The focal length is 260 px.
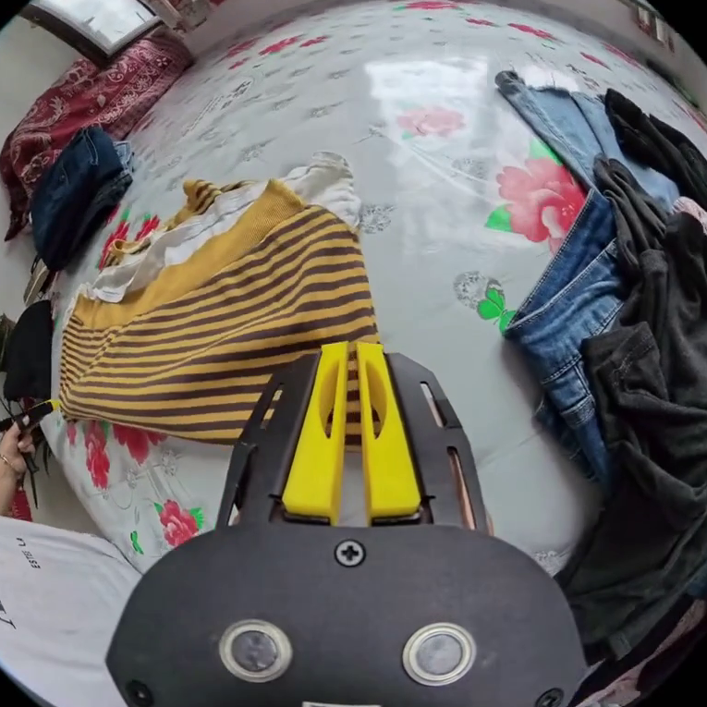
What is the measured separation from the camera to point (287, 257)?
0.710 feet

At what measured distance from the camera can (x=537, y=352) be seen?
15.1cm

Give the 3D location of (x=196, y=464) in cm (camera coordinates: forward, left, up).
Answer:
(22.8, 16.4, -11.7)

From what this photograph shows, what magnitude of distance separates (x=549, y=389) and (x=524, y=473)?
0.07 meters

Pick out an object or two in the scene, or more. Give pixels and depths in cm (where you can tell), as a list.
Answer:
- hoodie (237, 316): 22.6 cm
- red blanket (80, 103)

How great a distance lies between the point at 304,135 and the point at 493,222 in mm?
273

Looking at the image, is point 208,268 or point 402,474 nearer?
point 402,474

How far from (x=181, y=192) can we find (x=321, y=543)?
0.52 m

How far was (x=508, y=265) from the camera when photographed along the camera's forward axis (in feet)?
0.62

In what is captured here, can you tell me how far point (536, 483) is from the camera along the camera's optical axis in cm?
15.5

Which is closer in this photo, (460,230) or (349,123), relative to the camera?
(460,230)

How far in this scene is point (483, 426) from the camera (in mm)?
174

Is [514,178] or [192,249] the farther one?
[192,249]

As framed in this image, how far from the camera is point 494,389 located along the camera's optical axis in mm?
176

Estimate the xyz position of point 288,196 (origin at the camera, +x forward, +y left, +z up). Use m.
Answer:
(0.216, 0.060, 0.149)

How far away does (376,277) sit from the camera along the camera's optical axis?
0.704 feet

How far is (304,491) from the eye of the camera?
0.202 feet

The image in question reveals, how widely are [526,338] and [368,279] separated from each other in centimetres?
12.3
